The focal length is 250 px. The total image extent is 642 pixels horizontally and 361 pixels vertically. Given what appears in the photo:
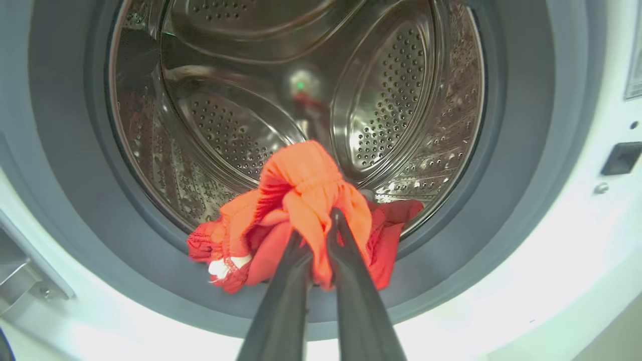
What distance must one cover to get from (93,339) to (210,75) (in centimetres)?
40.6

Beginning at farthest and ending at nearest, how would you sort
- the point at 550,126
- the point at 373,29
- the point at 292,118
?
the point at 292,118 → the point at 373,29 → the point at 550,126

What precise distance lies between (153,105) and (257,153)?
0.646 ft

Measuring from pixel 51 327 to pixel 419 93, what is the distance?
1.849 feet

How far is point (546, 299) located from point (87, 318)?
393mm

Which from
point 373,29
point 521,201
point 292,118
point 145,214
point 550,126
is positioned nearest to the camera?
point 550,126

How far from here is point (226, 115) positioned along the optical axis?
0.471m

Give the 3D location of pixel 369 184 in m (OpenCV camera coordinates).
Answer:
(0.104, -0.019, 0.526)

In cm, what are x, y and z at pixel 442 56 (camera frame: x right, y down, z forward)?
(20.4, -23.0, 40.4)

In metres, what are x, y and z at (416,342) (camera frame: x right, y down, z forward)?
(0.099, 0.155, 0.251)

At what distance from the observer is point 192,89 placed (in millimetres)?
442

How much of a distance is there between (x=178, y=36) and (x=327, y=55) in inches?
9.74

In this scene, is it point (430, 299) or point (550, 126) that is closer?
point (550, 126)

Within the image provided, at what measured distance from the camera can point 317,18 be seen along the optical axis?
388 millimetres

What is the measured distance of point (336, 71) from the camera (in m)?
0.430

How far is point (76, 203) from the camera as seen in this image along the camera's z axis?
143 millimetres

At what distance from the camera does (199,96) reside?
0.450 metres

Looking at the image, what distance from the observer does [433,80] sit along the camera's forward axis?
43.4cm

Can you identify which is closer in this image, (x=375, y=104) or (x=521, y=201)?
(x=521, y=201)

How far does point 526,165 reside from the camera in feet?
0.494

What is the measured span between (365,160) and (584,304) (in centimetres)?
38.5

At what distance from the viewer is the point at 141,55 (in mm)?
354
